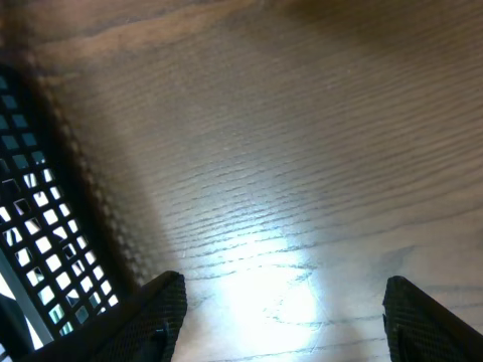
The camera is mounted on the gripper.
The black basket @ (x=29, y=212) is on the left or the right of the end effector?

left

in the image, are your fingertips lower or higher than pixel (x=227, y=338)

higher

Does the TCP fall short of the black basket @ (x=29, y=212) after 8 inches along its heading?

no

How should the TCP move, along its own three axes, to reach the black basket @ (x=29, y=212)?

left: 5.7 inches; down: 0.9 inches; forward: 3.4 inches

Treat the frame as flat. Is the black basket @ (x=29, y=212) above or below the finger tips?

above

